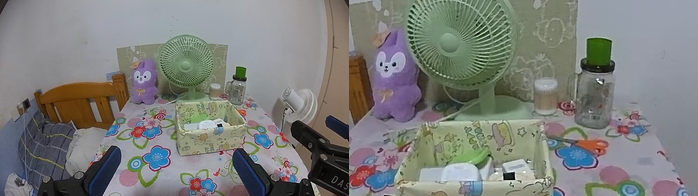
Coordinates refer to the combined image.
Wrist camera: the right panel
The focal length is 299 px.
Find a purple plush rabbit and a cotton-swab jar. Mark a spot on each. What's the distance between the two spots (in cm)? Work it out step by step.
Purple plush rabbit: at (395, 78), depth ≈ 65.1 cm
Cotton-swab jar: at (546, 95), depth ≈ 68.2 cm
Gap in the image plane ≈ 35.6 cm
Depth gap = 68.2 − 65.1 = 3.1 cm
Straight-line distance = √(gap in the image plane² + depth gap²) = √(35.6² + 3.1²) = 35.7 cm
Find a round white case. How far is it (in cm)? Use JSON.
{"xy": [460, 173], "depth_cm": 36.8}
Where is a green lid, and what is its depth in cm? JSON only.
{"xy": [599, 51], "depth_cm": 57.0}
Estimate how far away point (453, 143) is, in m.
0.483
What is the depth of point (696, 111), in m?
0.784
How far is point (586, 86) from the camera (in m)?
0.610
